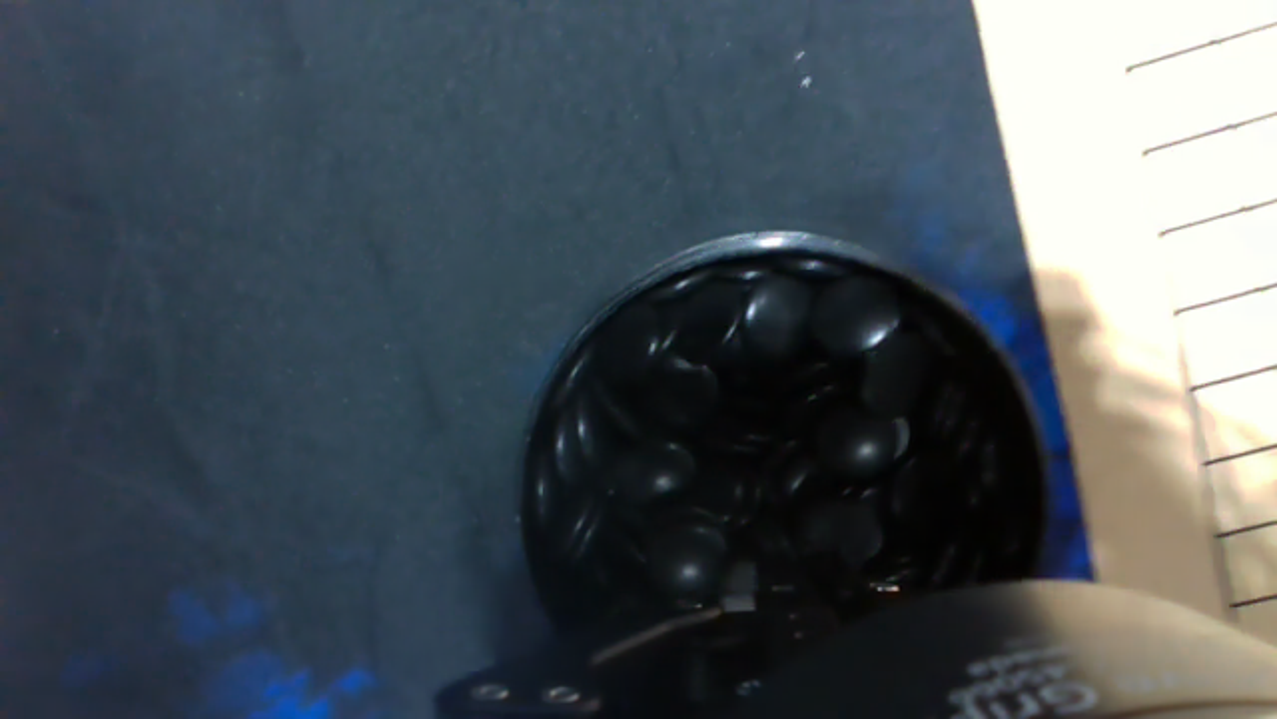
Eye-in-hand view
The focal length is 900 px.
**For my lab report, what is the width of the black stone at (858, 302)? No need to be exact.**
~2 cm

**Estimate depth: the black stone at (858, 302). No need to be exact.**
~22 cm

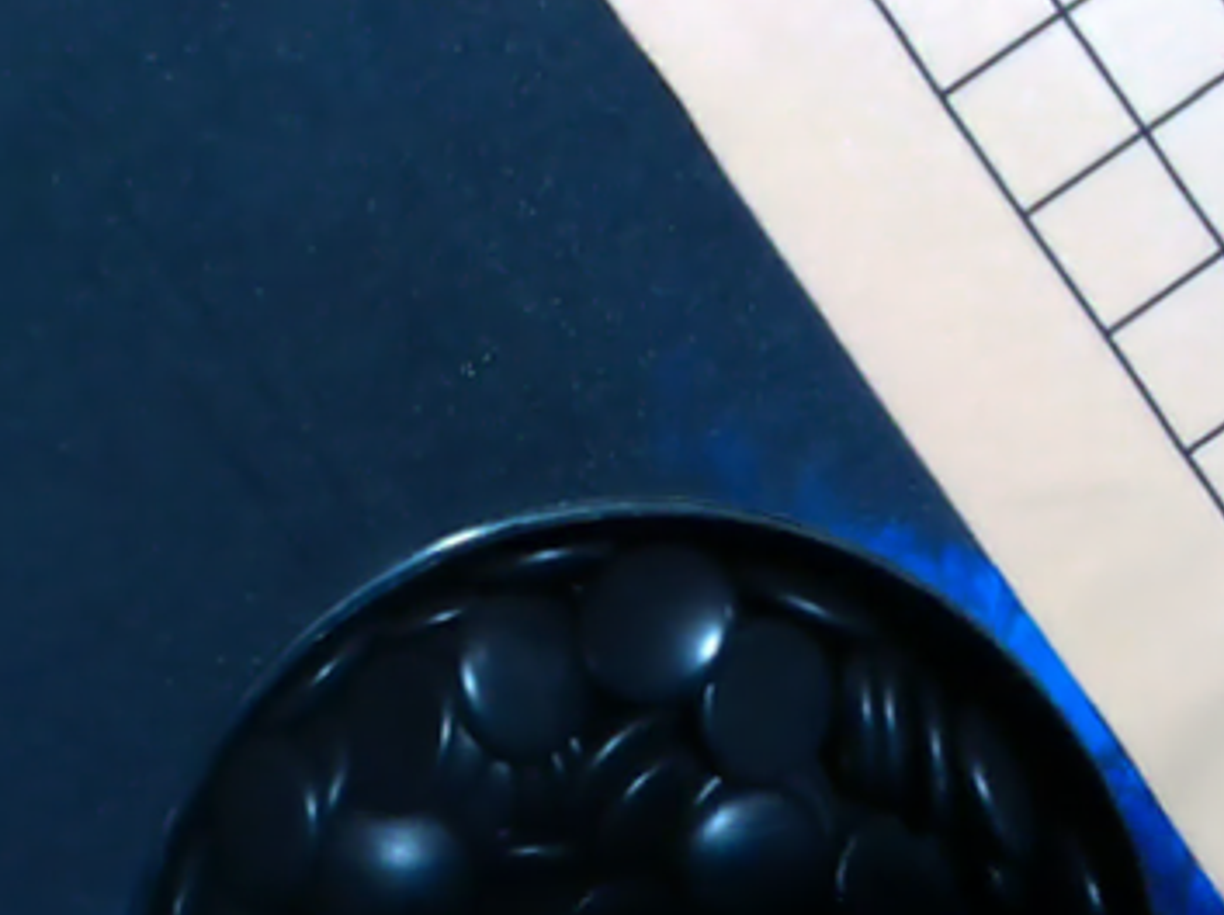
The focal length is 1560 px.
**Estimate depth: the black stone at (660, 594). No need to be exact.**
~20 cm

